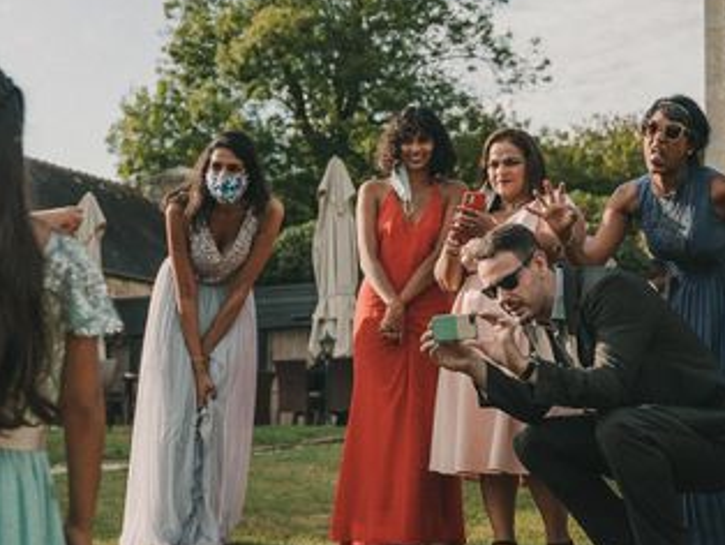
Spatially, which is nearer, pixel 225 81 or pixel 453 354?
pixel 453 354

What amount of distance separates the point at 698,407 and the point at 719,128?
894 inches

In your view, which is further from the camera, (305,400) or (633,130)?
(633,130)

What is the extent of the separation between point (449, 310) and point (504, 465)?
0.88 metres

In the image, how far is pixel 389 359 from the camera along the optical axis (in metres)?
7.40

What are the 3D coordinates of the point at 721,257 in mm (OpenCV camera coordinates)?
(1646, -65, 6665)

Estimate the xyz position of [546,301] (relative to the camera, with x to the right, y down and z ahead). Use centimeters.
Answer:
(73, 12, 572)

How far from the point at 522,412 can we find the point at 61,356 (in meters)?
3.22

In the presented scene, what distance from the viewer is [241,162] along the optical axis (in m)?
7.75

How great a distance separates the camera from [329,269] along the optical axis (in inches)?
715

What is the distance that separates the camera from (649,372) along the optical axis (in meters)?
5.86

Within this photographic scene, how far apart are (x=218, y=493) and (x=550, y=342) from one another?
2507mm

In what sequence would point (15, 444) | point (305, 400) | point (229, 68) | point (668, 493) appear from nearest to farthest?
point (15, 444)
point (668, 493)
point (305, 400)
point (229, 68)

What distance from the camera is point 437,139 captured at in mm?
7539

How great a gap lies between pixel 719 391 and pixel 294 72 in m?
33.6

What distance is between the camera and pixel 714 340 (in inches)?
262

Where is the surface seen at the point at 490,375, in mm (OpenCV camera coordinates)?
(516, 415, 5772)

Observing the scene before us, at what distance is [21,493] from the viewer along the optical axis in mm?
2876

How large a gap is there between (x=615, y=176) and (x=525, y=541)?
4865cm

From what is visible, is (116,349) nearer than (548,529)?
No

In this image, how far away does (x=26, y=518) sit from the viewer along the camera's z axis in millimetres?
2864

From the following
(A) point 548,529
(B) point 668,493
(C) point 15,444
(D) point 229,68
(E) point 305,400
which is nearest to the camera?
(C) point 15,444

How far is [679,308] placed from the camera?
22.3 feet
